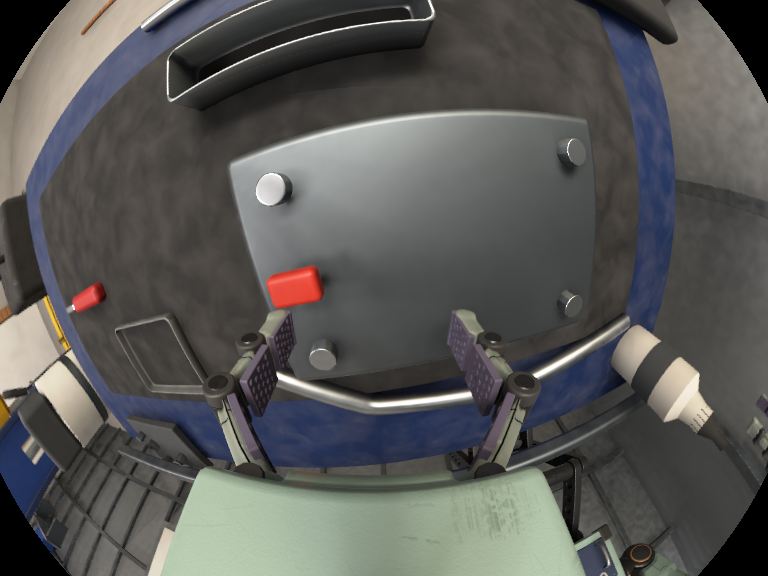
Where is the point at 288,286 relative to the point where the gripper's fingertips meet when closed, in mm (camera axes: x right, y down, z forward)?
(-52, -26, 15)

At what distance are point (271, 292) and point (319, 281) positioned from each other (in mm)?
33

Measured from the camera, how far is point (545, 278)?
18.7 centimetres

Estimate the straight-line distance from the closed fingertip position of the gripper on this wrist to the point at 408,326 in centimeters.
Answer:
6.6

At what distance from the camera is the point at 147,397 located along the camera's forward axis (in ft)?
0.978

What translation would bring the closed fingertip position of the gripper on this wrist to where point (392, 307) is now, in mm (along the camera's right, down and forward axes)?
(13, -11, 54)

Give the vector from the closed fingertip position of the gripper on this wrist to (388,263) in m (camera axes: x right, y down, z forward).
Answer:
(0.010, -0.043, 0.041)

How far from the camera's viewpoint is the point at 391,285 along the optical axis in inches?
7.27

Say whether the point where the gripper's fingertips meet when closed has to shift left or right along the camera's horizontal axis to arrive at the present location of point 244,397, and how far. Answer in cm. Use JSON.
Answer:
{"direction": "left", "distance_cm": 5.3}

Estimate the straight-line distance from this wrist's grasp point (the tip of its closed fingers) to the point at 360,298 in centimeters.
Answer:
5.4

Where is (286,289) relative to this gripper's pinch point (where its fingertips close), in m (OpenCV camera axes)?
(-0.054, -0.025, 0.015)

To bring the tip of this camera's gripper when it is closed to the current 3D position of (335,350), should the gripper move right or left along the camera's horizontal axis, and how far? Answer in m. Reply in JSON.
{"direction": "left", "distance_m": 0.031}

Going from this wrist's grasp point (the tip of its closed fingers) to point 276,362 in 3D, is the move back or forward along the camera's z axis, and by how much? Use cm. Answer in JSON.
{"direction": "back", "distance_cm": 1.9}

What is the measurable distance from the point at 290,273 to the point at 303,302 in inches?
0.79

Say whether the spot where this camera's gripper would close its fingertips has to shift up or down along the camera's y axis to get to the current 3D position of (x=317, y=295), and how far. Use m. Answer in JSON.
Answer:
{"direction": "up", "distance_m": 0.021}

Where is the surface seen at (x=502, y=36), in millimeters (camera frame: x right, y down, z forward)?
(113, -239, 140)

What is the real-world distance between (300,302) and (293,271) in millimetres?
20

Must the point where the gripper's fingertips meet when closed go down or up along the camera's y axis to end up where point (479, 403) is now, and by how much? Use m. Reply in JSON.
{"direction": "down", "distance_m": 0.025}

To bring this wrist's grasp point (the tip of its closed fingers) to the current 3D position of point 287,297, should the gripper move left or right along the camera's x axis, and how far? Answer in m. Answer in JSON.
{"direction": "left", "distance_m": 0.054}

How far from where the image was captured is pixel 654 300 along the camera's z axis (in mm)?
266
